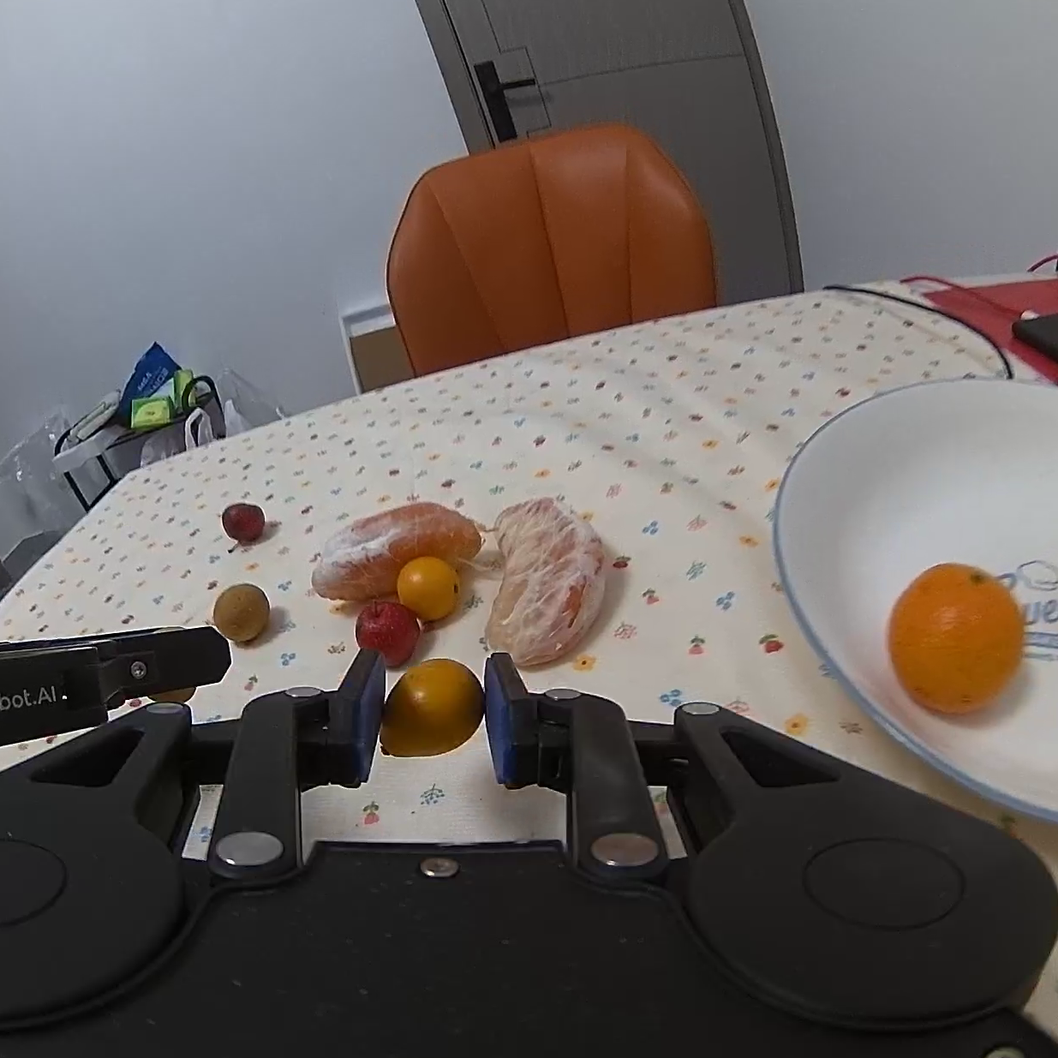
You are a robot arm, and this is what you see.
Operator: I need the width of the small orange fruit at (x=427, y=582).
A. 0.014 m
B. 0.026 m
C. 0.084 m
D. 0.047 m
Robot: B.
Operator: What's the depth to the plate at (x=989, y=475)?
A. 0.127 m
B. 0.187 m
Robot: B.
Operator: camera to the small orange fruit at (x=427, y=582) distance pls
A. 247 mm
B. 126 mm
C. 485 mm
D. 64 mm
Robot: A.
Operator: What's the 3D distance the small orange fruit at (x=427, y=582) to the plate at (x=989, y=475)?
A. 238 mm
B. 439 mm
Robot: A.
